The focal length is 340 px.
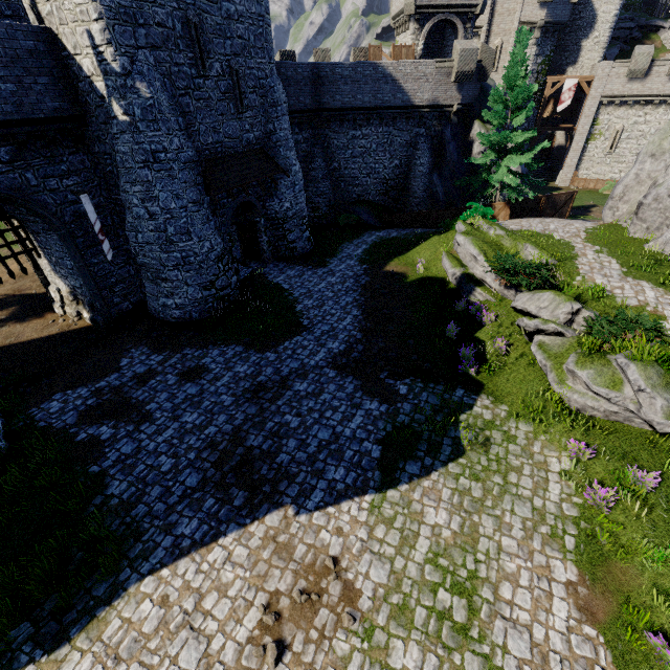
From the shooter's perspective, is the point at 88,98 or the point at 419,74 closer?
the point at 88,98

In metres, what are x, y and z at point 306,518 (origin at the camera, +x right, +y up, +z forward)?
(-0.71, -4.55, 8.29)

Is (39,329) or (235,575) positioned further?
(39,329)

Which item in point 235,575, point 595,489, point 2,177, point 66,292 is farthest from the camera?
point 66,292

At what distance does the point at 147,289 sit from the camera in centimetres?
1669

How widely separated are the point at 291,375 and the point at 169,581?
713 centimetres

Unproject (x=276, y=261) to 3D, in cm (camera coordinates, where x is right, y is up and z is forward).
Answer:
(-377, 479, 2175)

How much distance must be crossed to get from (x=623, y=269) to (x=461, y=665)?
15682 millimetres

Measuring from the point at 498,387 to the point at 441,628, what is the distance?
7603 millimetres

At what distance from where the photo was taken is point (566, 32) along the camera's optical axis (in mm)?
35375

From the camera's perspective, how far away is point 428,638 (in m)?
6.45

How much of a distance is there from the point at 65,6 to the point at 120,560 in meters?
16.9

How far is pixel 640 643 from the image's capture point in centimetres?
627

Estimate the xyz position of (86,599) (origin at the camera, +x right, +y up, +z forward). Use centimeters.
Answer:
(-543, -577, 731)

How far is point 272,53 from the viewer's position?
17906mm

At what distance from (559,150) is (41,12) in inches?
1915

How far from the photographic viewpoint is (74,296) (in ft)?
54.6

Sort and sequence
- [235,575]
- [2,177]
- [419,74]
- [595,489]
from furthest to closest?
[419,74] → [2,177] → [595,489] → [235,575]

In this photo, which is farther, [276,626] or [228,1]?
[228,1]

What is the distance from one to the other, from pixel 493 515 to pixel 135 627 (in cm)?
816

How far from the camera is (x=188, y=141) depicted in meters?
14.4

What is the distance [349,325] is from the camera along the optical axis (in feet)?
51.4

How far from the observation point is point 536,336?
12148 millimetres
